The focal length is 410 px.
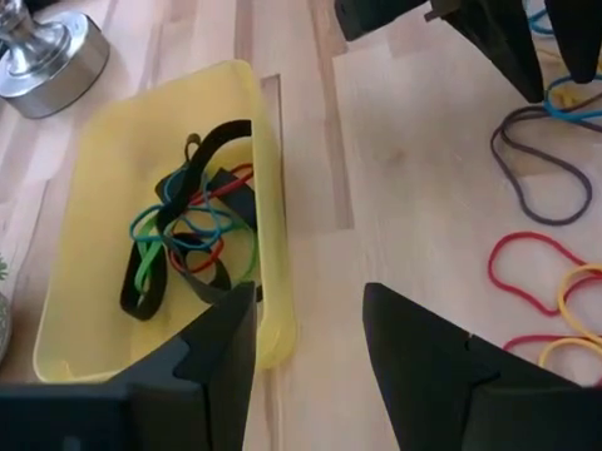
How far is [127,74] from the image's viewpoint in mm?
404

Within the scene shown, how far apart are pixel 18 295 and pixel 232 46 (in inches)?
11.09

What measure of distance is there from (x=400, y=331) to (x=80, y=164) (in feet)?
0.81

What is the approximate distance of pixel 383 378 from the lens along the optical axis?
0.305 ft

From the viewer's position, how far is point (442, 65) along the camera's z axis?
29.0 centimetres

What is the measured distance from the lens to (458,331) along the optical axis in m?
0.08

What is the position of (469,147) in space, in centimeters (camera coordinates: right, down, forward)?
(10.2, -4.8, 25.4)

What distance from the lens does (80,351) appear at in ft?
0.71

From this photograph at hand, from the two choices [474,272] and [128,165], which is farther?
[128,165]

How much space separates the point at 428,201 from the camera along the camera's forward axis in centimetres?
24.5

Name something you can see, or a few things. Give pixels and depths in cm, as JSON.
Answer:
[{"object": "bin", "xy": [260, 149], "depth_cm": 22.7}]

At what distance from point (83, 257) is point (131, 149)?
100 mm

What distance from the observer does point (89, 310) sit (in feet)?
0.76

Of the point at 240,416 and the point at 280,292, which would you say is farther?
the point at 280,292

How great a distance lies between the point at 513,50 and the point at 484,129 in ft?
0.17

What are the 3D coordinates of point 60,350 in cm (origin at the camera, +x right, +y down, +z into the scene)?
(-12.7, 6.6, 20.4)

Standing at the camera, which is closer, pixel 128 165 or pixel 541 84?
pixel 541 84

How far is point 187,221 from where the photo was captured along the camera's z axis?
27.8 centimetres
